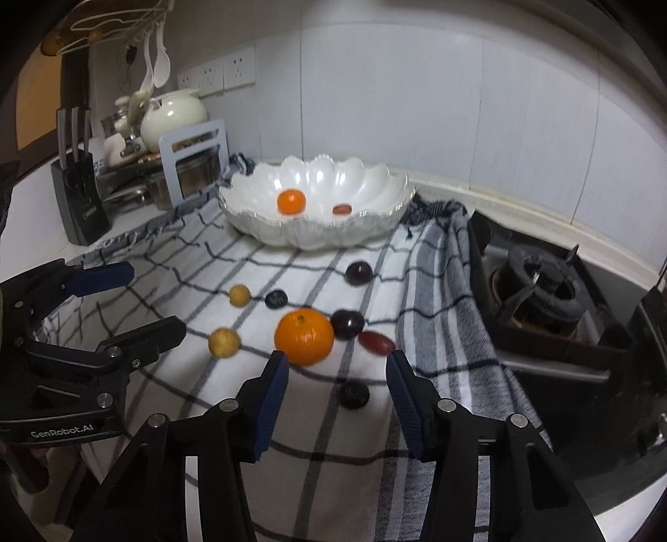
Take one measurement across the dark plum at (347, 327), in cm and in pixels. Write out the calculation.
Physical size ~ 2.4 cm
Opposite edges: (347, 310), (347, 340)
Apparent size = 340 - 310 = 30 px
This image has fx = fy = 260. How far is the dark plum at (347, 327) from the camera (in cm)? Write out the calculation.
Distance from the camera = focal length * physical size / apparent size = 260 * 2.4 / 30 = 20.8 cm
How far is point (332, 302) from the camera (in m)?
0.251
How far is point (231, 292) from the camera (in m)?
0.239
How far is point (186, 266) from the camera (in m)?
0.298
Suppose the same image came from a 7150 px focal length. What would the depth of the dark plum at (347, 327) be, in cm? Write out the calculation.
Distance from the camera = focal length * physical size / apparent size = 7150 * 2.4 / 30 = 572.0 cm
